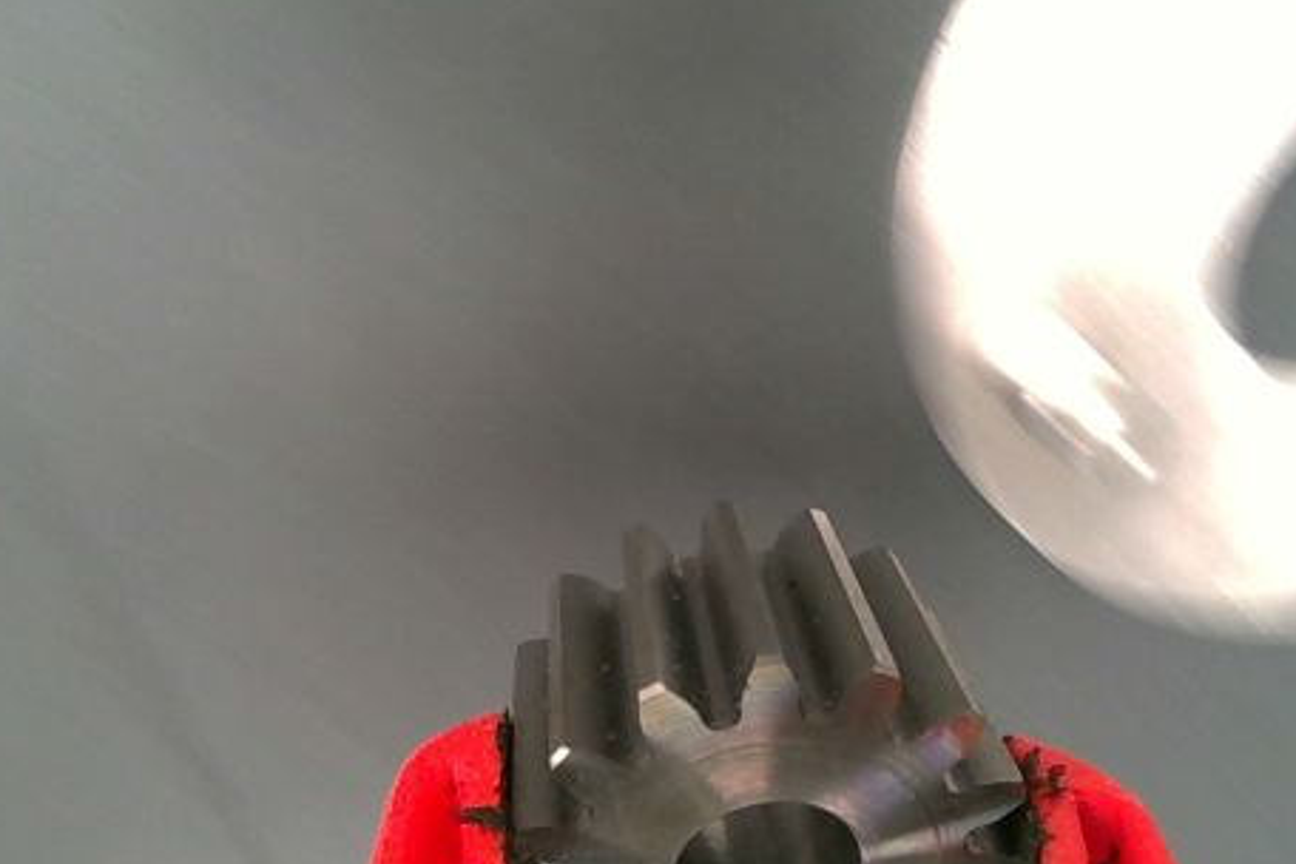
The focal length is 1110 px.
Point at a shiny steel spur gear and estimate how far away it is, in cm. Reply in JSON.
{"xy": [763, 777], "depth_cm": 8.2}
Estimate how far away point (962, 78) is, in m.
0.16
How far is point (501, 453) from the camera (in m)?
0.18
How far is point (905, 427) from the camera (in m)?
0.18
